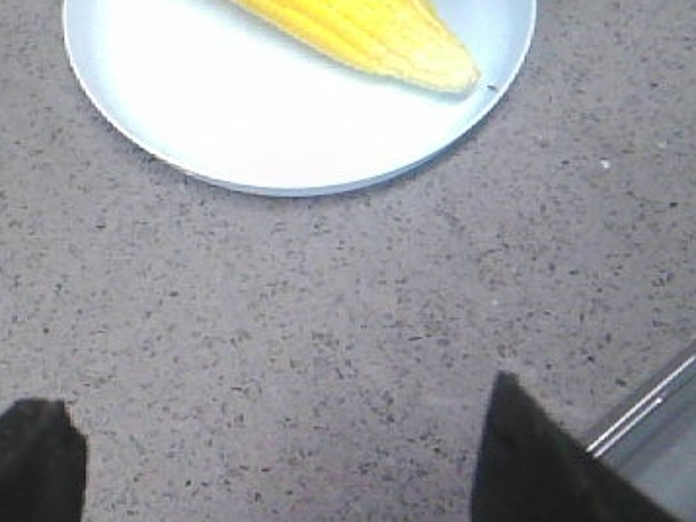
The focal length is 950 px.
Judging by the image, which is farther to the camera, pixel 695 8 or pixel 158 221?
pixel 695 8

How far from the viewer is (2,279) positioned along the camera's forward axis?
0.33 meters

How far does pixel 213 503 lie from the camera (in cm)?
29.5

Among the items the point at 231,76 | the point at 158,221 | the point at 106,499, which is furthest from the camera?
the point at 231,76

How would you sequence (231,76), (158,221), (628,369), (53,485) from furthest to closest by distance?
(231,76), (158,221), (628,369), (53,485)

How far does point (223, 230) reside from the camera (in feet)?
1.12

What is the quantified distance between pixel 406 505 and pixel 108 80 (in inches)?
7.52

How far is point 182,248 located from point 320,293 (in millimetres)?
53

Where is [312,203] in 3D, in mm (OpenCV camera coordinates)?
(-13, -21, 347)

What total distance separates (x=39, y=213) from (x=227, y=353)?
0.298 ft

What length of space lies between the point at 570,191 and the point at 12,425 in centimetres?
27.6

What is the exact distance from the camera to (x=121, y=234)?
0.34m

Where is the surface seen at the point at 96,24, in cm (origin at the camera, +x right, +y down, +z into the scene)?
(-10.0, -9.4, 37.3)

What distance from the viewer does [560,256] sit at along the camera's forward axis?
1.108 feet

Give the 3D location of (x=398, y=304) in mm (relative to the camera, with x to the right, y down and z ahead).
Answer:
(17, 15, 328)

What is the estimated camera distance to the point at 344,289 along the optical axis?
331mm

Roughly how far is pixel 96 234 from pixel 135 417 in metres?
0.07

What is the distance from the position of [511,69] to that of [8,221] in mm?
191

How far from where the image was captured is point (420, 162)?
0.34 m

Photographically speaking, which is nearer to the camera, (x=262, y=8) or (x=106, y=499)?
(x=106, y=499)

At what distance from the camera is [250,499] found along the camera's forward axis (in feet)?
0.97

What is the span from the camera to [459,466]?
0.990 feet

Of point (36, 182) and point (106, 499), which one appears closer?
point (106, 499)
